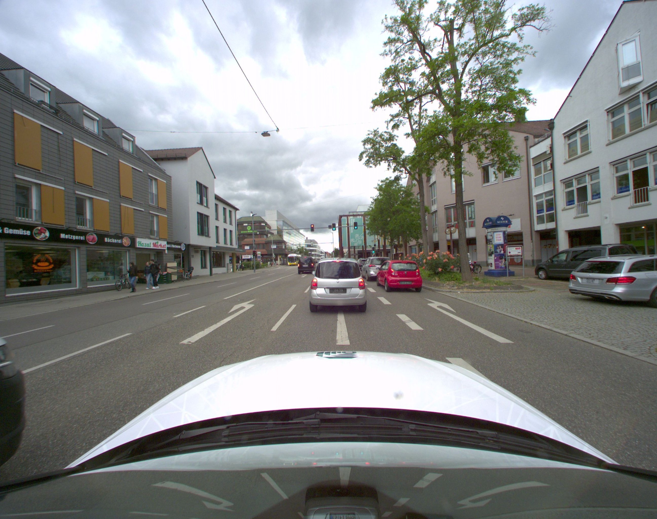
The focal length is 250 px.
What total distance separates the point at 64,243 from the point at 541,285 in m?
23.8

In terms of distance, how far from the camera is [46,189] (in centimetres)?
1179

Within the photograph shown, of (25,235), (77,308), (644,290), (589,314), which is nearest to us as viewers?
(589,314)

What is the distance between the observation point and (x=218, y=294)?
11.3 metres

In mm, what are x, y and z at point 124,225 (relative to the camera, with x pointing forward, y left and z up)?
(16020, 13618, 2066)

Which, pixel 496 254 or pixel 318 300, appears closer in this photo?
pixel 318 300

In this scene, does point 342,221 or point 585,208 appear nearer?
point 585,208

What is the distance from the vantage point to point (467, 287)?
1069 cm

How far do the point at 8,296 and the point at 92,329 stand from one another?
915 cm

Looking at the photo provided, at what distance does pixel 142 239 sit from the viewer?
57.6 feet

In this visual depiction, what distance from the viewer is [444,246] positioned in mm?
29244

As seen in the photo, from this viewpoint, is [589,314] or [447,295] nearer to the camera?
[589,314]

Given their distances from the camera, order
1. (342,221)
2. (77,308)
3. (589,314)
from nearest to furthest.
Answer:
(589,314) → (77,308) → (342,221)

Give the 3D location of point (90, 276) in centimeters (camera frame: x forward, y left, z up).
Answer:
(1566, 1543, -119)

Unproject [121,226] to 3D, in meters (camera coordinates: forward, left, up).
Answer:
(15.80, 13.60, 1.99)

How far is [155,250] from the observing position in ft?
61.6

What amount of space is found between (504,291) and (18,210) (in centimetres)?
2113

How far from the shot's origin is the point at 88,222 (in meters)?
14.0

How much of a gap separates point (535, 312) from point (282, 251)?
6975 cm

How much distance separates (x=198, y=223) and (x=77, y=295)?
1383 centimetres

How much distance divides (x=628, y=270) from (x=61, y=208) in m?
23.0

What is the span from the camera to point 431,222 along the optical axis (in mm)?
32239

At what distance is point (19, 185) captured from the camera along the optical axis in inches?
432
